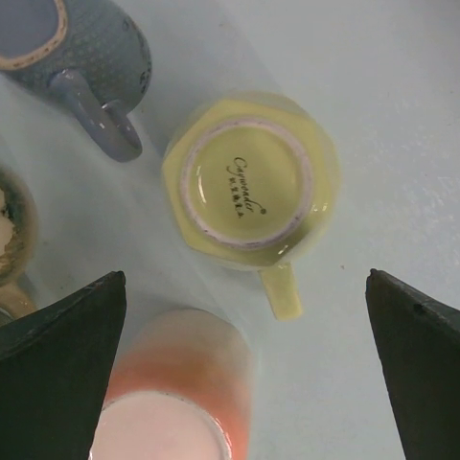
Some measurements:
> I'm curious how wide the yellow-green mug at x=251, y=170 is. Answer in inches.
Best guess: 2.5 in.
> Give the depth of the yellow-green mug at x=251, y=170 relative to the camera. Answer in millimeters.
Around 150 mm.
